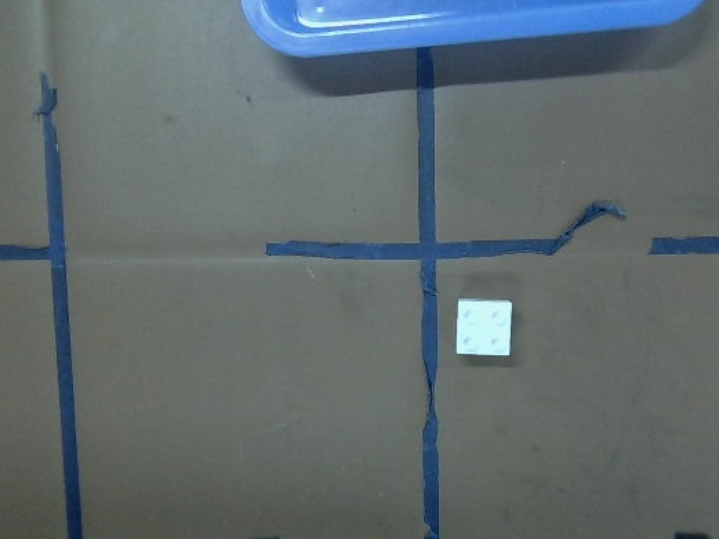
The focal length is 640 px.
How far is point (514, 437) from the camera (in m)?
0.40
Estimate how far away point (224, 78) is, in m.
0.40
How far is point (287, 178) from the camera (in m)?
0.40
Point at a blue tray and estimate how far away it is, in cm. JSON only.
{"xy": [302, 22], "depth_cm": 38.5}
